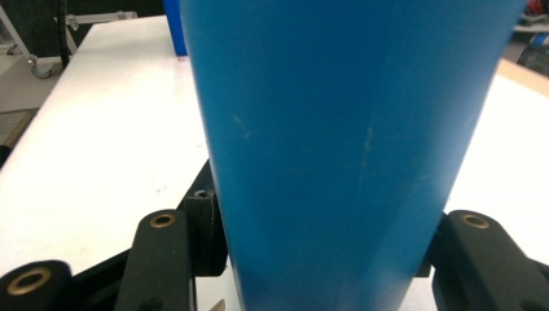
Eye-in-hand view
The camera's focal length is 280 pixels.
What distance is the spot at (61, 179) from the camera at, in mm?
211 mm or so.

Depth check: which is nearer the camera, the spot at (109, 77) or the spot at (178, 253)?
Looks like the spot at (178, 253).

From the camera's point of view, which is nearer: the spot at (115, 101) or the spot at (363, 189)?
Going with the spot at (363, 189).

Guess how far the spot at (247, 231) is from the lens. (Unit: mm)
Looks like 61 mm.

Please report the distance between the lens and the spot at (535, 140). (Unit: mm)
That's 236 mm.

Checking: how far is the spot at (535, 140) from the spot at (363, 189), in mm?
They're about 277 mm apart.

